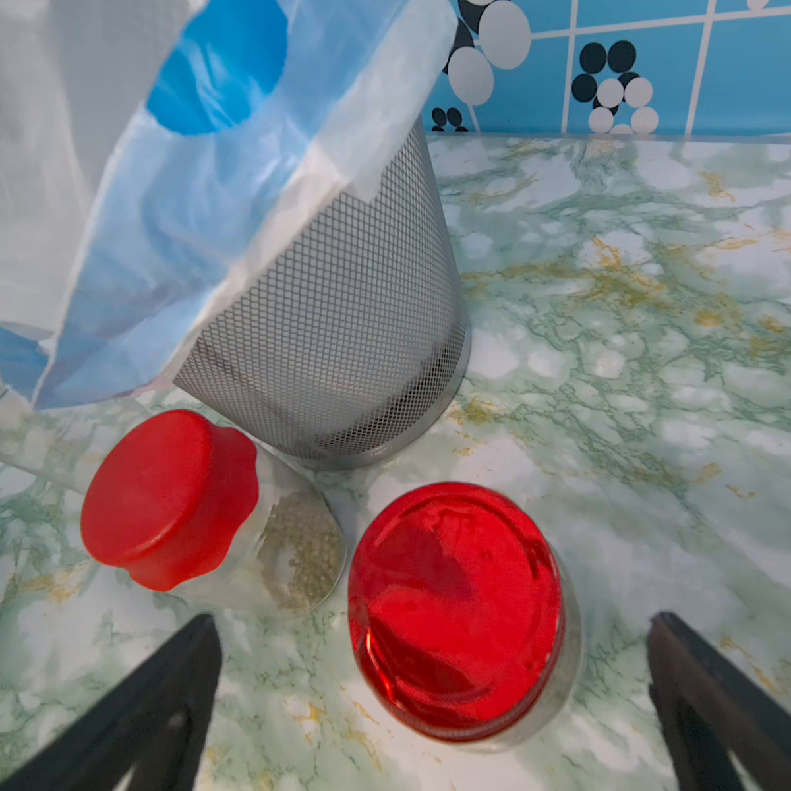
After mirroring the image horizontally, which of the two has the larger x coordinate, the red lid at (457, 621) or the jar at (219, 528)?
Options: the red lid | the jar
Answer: the jar
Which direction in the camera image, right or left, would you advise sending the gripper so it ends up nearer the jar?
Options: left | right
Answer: left
